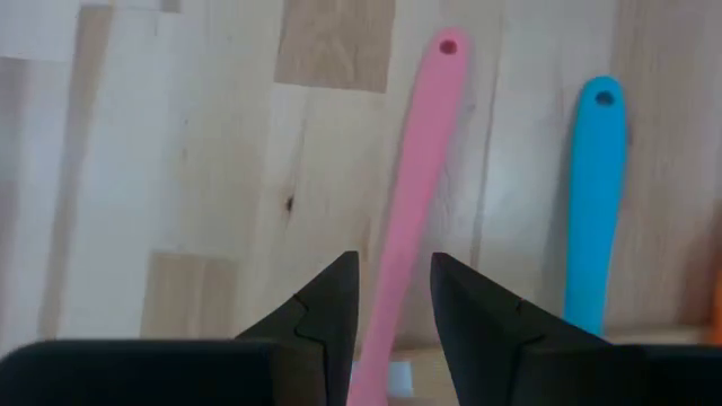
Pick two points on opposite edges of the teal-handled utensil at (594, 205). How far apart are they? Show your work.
True size ≈ 1.7 cm
Edges: (570, 204), (618, 206)
Size in pixels = √((618 - 570)² + (206 - 204)²) = 48 px
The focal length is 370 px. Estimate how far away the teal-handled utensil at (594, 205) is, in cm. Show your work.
Depth = focal length · true size / size in pixels = 370 · 1.7 / 48 = 13.1 cm
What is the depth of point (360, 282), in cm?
14.6
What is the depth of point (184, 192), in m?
0.150
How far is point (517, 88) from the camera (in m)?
0.144
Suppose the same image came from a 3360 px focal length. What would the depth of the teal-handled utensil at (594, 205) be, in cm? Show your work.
Depth = focal length · true size / size in pixels = 3360 · 1.7 / 48 = 119.0 cm
